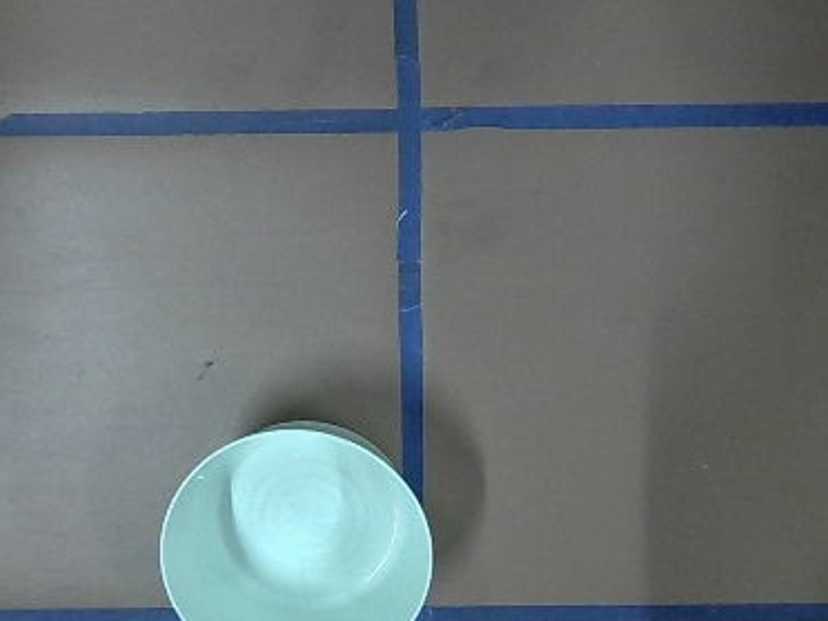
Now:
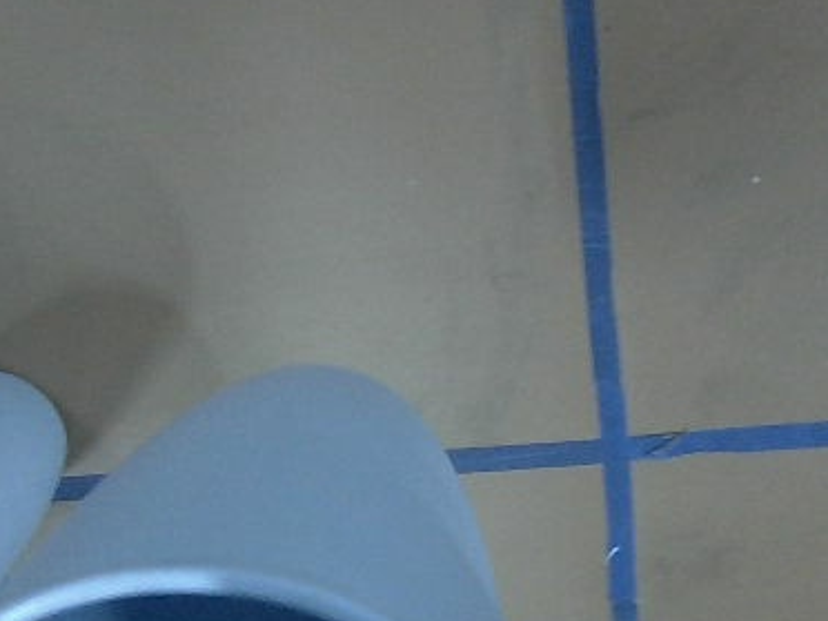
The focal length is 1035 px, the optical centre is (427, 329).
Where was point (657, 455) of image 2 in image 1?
[443, 127]
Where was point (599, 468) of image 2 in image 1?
[395, 136]
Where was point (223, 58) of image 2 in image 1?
out of view
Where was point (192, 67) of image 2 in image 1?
out of view
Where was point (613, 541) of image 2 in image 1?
[403, 205]
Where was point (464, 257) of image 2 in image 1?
out of view
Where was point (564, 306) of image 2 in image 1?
out of view
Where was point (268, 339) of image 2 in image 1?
out of view
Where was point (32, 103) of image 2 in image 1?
out of view
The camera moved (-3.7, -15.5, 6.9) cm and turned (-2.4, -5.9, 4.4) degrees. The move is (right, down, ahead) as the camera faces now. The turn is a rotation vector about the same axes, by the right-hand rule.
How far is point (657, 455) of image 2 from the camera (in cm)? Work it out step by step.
Same point in image 1: (443, 127)
Lens distortion: small
Without the rotation = (443, 127) rotated by (2.4, 5.9, -4.4) degrees = (533, 75)
Parallax in y = 75 - 455 = -380 px
Pixels from centre = 75 - 329 = -254 px
Depth = (focal length * move down - pixels from centre * move ahead) / parallax = (1035 * (-15.5) - (-254) * 6.9) / (-380) = (-16042.5 - (-1752.6)) / (-380) = -14289.9 / (-380) = 37.6 cm
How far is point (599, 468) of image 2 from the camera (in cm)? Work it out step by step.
Same point in image 1: (395, 136)
Lens distortion: small
Without the rotation = (395, 136) rotated by (2.4, 5.9, -4.4) degrees = (485, 89)
Parallax in y = 89 - 468 = -379 px
Pixels from centre = 89 - 329 = -240 px
Depth = (focal length * move down - pixels from centre * move ahead) / parallax = (1035 * (-15.5) - (-240) * 6.9) / (-379) = (-16042.5 - (-1656)) / (-379) = -14386.5 / (-379) = 38.0 cm
